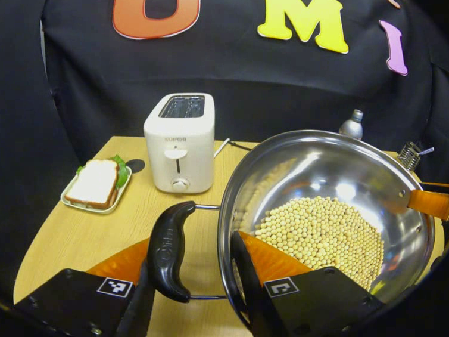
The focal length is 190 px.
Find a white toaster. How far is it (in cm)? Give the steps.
Position in the image: (180, 121)
Edge pixels: (146, 143), (214, 143)
Size in the image = 214 - 146 = 68 px
True size ≈ 11.1 cm
Distance from the camera = focal length × true size / size in the image = 190 × 11.1 / 68 = 31.0 cm
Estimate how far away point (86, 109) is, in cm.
54.5
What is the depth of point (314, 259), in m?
0.146
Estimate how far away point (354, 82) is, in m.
0.498
